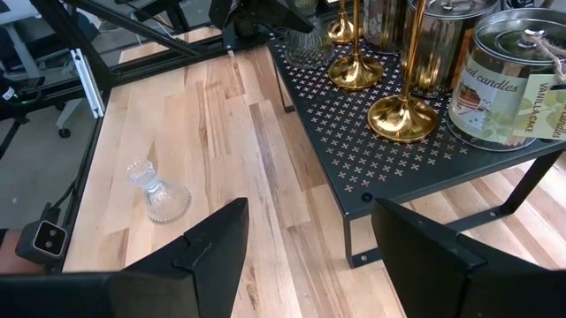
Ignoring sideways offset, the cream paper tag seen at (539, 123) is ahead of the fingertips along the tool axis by 107 millimeters.
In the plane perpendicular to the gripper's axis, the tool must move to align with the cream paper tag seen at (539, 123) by 172 millimeters right and 9 millimeters up.
